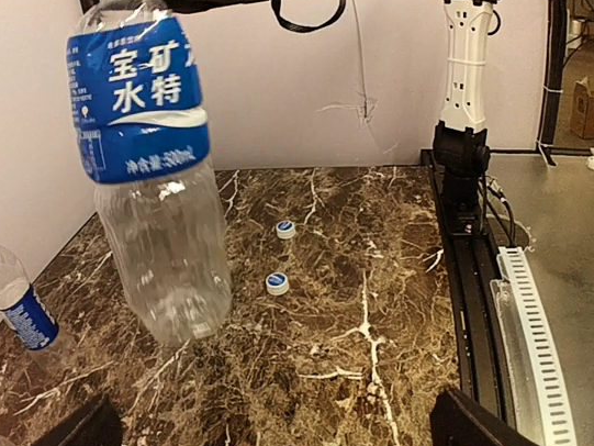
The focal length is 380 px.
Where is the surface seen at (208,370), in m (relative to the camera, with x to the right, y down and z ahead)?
(-0.103, 0.176, 0.415)

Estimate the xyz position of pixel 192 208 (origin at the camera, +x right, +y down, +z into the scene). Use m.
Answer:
(-0.051, -0.007, 0.180)

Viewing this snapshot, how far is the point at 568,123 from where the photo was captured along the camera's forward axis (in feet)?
7.86

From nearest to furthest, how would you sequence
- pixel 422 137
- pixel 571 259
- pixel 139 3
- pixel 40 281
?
pixel 139 3 → pixel 571 259 → pixel 40 281 → pixel 422 137

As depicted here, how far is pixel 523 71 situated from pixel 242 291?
706 millimetres

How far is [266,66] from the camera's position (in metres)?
0.76

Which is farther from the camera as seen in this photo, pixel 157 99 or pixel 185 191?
pixel 185 191

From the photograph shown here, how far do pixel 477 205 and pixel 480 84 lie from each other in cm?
20.7

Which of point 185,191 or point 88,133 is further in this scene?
point 185,191

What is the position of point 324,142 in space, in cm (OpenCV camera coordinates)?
(6.4, -18.3, 84.6)

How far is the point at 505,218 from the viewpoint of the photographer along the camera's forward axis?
0.56 metres

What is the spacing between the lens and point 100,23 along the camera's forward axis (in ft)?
0.43

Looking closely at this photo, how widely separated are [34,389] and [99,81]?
471mm

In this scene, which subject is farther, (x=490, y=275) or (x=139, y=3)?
(x=490, y=275)

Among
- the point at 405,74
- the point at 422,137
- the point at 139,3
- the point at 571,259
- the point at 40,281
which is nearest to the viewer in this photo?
the point at 139,3

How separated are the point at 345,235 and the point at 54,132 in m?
0.62

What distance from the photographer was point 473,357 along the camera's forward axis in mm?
380

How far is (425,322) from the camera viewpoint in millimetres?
436

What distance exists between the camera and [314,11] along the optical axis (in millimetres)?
675

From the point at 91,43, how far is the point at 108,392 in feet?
1.36

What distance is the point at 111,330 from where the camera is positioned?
478 mm

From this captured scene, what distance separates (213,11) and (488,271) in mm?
719

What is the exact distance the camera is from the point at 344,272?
1.730ft
